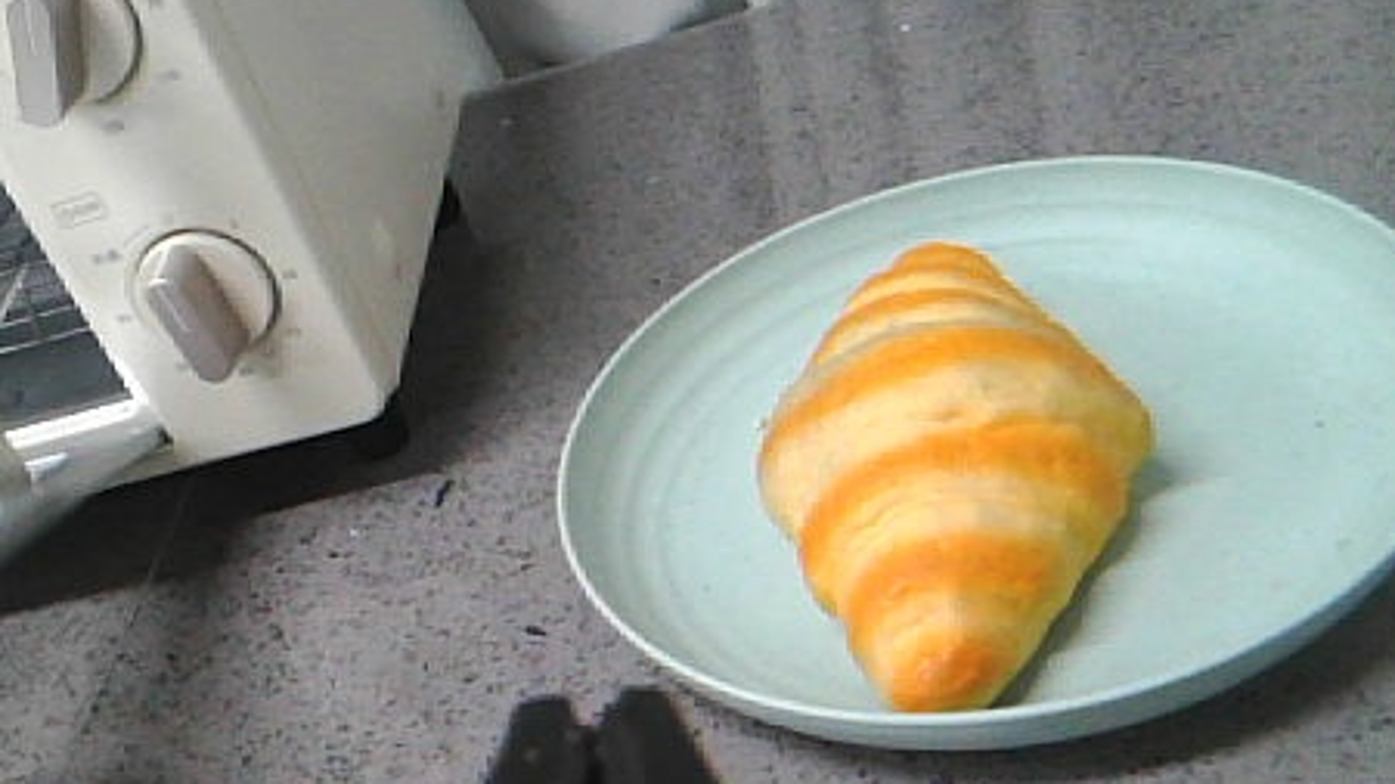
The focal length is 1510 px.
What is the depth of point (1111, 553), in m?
0.33
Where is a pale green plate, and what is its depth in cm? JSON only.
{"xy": [1294, 348], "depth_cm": 35.7}
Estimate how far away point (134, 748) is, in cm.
38.4
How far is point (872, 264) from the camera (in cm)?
43.7
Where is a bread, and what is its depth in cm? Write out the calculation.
Location: (950, 450)
Edge pixels: (825, 607), (1068, 333)
Apparent span = √((1068 − 825)² + (607 − 333)²) = 366 px
Physical span ≈ 7.8 cm
Distance from the camera = focal length × physical span / apparent span = 1510 × 7.8 / 366 = 32.2 cm
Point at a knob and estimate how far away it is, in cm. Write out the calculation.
Location: (206, 289)
Edge pixels: (155, 244), (254, 342)
Apparent span = √((254 − 155)² + (342 − 244)²) = 139 px
Physical span ≈ 3.5 cm
Distance from the camera = focal length × physical span / apparent span = 1510 × 3.5 / 139 = 38.0 cm
